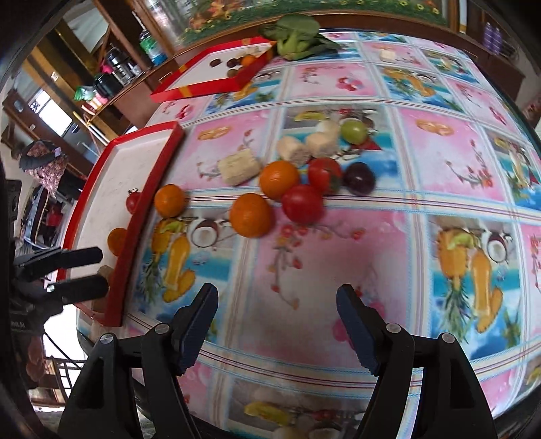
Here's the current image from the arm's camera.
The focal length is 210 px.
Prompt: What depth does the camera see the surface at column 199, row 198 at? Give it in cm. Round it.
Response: 22cm

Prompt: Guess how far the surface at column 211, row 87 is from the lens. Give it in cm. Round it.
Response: 29cm

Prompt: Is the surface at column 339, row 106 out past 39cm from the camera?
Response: nope

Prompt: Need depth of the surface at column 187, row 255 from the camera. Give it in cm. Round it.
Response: 19cm

